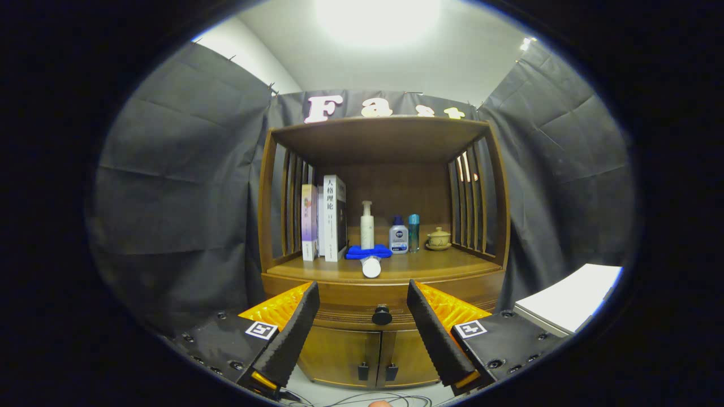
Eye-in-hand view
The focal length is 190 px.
Answer this for the image: the small blue-capped bottle near (399, 235) closer to the camera than the dark round knob near (382, 315)?
no
How far does the lidded cup near (439, 238) sit from the white pump bottle near (367, 225)?
235 millimetres
what is distance of the point at (370, 81) to the camera
1834 millimetres
Measure the straight-line distance from the small blue-capped bottle near (399, 235) to the point at (325, 256).
230 millimetres
how far away is the countertop stand books near (330, 217) from the camera in this shot
477 millimetres
Tell me the distance from the camera to the white pump bottle near (367, 225).
568 millimetres
Say whether the lidded cup near (439, 238) sits closer to the lens than the point at (325, 256) does.
no
Is the gap between the camera and the folded blue cloth near (367, 252) smaller than 300 millimetres?
no
